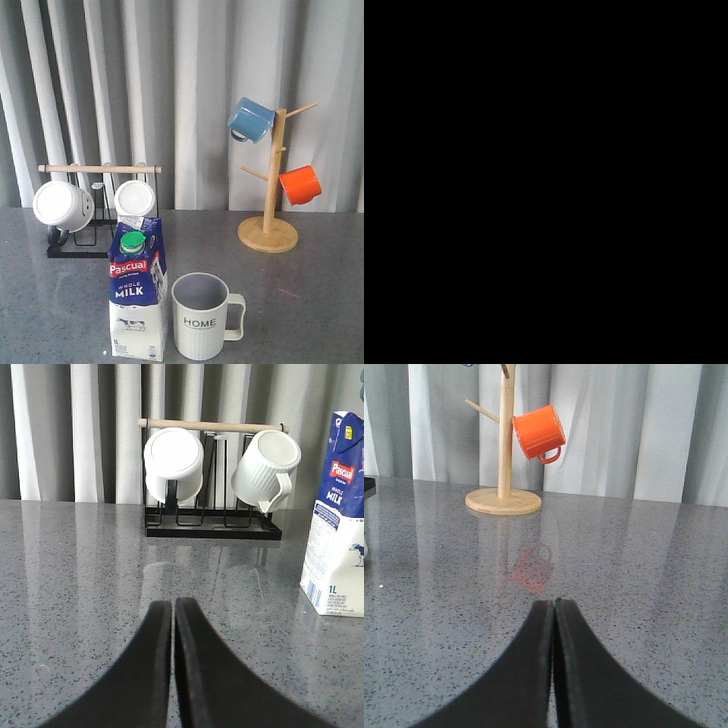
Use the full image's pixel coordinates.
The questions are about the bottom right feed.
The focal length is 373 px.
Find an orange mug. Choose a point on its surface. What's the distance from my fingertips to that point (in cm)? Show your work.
Where the fingertips would meet: pixel (562, 639), depth ≈ 11.7 cm
Orange mug: pixel (538, 432), depth ≈ 57.9 cm
Forward = object depth - fingertip depth = 57.9 - 11.7 = 46.2 cm
Right of the fingertips ≈ -2.4 cm
Down from the fingertips ≈ -19.4 cm
Distance = sqrt(forward^2 + right^2 + down^2) = sqrt(46.2^2 + (-2.4)^2 + (-19.4)^2) = 50.2 cm
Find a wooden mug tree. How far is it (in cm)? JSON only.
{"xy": [503, 500], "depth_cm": 63.5}
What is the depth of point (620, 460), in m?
0.748
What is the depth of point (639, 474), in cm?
74.1
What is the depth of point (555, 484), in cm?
75.6
